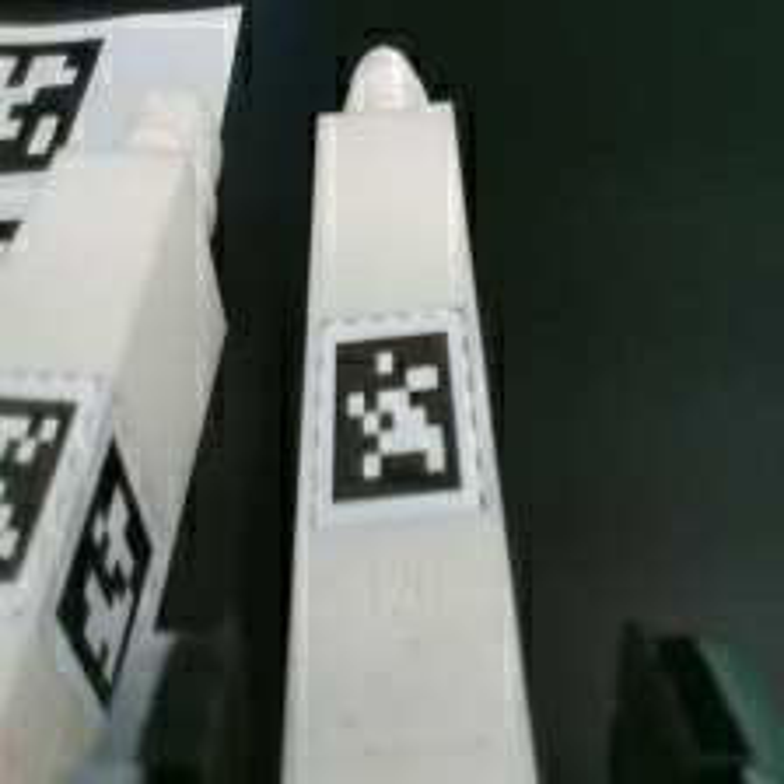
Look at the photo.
I'd like to know the width of the black-white tag at column 397, row 407. (Unit: mm) Number only.
23

